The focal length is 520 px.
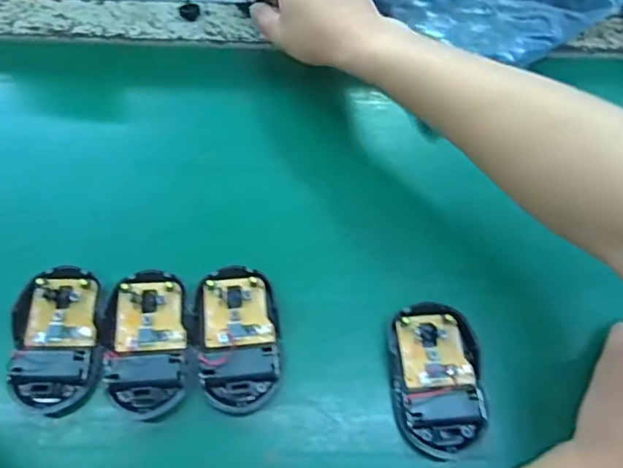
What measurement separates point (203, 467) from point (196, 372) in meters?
0.06

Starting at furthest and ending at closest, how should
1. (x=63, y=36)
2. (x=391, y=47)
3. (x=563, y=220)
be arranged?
(x=63, y=36) > (x=391, y=47) > (x=563, y=220)

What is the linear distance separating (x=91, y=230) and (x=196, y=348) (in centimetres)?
13.6

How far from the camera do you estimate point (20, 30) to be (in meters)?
0.45

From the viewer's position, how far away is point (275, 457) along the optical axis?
1.114 ft

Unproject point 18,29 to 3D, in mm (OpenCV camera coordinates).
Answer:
(-261, -182, 449)

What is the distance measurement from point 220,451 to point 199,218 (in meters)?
0.17

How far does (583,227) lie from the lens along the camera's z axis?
11.69 inches

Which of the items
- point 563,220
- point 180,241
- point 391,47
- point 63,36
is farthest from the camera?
point 63,36

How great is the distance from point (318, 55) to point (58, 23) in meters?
0.25

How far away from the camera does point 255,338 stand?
34.6 centimetres

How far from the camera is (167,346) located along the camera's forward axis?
0.34m

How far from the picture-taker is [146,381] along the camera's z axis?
1.075 feet

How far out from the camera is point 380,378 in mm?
353

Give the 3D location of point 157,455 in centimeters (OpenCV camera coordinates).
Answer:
(-10.0, 14.4, 33.1)

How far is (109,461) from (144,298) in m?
0.11

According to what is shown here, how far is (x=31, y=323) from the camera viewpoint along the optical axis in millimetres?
342

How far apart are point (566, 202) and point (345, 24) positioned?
0.19m

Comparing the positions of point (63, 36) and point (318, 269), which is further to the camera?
point (63, 36)

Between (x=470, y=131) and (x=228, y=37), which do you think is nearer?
(x=470, y=131)

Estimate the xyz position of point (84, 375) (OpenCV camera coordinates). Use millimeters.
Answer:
(-148, 92, 329)

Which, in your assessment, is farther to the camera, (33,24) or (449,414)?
(33,24)

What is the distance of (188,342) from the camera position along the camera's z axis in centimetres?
34.7
